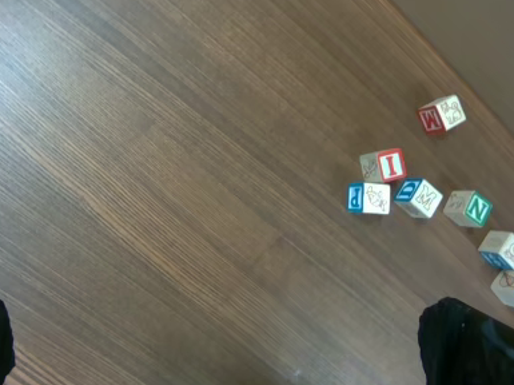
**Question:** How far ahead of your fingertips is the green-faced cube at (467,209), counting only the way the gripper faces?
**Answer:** 324 millimeters

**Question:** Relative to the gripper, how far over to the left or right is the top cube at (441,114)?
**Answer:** right: 230 millimeters

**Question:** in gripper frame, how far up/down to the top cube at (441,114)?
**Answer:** down: 78 millimeters

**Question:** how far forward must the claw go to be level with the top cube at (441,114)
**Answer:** 368 millimeters

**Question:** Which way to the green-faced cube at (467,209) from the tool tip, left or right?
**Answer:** right

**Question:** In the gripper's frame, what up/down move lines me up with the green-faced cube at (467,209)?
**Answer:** down: 169 millimeters

